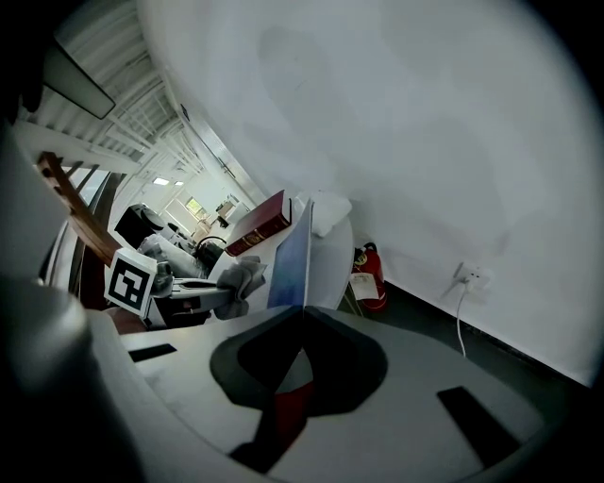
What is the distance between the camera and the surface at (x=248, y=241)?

around 38.3 cm

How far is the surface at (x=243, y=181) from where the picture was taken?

around 160.5 cm

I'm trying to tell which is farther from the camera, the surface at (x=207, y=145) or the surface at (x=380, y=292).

the surface at (x=207, y=145)

